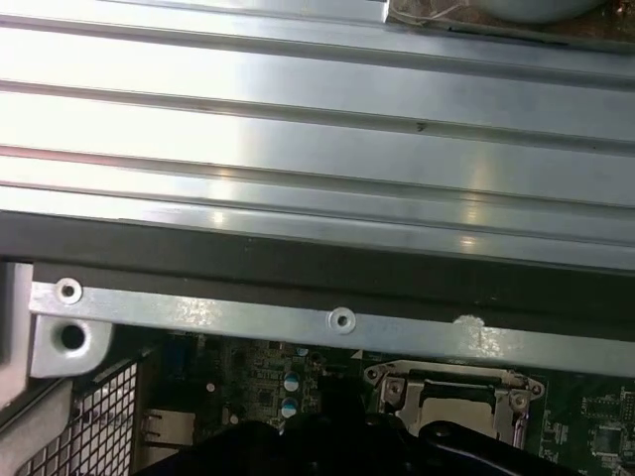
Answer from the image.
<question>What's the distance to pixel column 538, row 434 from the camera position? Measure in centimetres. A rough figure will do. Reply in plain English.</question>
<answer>Pixel column 538, row 434 is at a depth of 23 centimetres.</answer>
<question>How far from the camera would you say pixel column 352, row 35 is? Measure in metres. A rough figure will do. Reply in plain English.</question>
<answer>From the lens, pixel column 352, row 35 is about 0.24 metres away.</answer>
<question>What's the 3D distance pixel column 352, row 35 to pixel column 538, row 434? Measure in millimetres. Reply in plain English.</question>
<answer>From pixel column 352, row 35 to pixel column 538, row 434 it is 264 millimetres.</answer>
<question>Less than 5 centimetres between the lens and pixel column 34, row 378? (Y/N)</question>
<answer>N</answer>
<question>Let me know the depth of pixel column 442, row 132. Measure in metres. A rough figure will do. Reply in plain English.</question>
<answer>Measured from the camera, pixel column 442, row 132 is 0.25 metres away.</answer>
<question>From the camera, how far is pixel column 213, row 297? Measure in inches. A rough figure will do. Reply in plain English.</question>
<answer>In camera coordinates, pixel column 213, row 297 has a depth of 3 inches.</answer>
